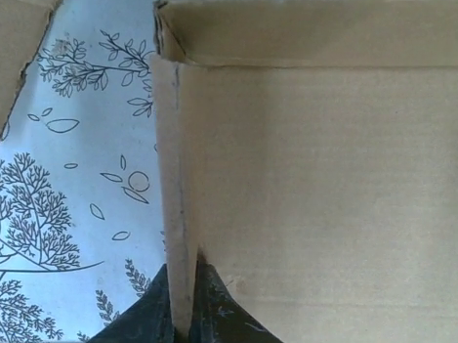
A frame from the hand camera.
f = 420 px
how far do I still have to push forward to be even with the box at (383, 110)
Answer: about 2.8 cm
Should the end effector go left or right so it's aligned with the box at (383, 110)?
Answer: right
